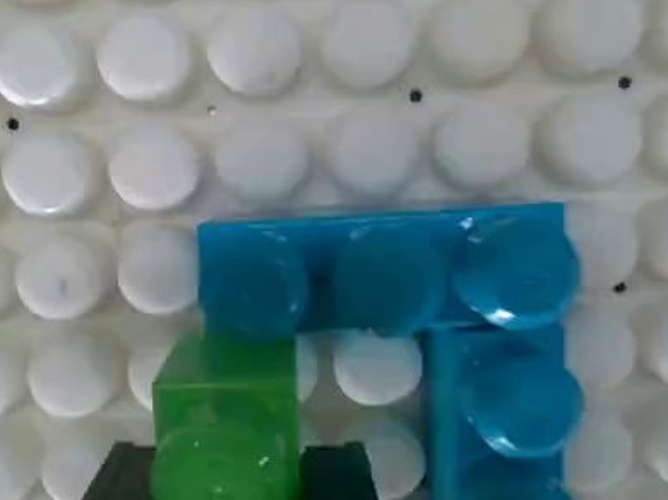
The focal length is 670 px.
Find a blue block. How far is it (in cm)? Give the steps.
Position in the image: (391, 274)
Opposite edges: (200, 283), (578, 264)
Span in the image = sqrt((578 - 200)^2 + (283 - 264)^2) = 378 px
Real span: about 9.0 cm
Depth = focal length * real span / span in the image = 670 * 9.0 / 378 = 16.0 cm
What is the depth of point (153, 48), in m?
0.188
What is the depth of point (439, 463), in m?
0.193
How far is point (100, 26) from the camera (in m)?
0.193
